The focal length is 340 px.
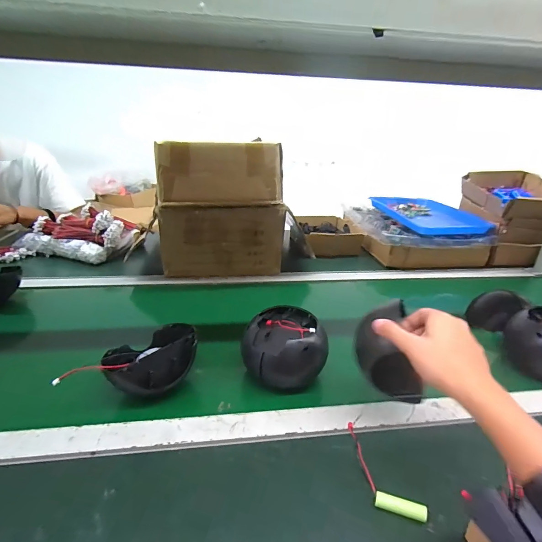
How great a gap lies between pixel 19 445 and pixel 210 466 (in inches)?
8.93

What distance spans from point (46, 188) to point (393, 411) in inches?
47.89

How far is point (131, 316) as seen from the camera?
0.959 m

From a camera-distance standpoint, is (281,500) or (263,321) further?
(263,321)

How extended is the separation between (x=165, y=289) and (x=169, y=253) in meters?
0.143

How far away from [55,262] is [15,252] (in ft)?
0.288

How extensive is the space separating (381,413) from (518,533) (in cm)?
22.7

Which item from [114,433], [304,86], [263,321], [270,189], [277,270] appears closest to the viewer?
[114,433]

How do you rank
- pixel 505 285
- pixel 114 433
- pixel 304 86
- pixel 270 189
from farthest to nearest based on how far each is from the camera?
pixel 304 86 → pixel 505 285 → pixel 270 189 → pixel 114 433

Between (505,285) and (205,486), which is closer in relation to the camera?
(205,486)

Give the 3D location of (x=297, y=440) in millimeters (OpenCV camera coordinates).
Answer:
(34, 214, 429)

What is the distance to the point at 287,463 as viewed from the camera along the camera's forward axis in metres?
0.402

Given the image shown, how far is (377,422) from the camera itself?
1.491 ft

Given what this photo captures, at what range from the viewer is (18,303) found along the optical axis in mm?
707

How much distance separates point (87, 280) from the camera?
30.40 inches

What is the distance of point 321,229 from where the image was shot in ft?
3.617

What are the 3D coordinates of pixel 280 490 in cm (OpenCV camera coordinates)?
(1.0, 24.2, 37.4)

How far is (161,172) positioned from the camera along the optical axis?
0.725 m

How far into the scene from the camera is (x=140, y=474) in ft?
1.242

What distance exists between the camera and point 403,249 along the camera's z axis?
0.902 metres

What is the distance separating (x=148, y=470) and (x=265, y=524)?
0.465 feet

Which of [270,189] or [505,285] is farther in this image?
[505,285]

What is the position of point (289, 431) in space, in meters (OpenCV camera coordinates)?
(0.024, 0.207, 0.438)
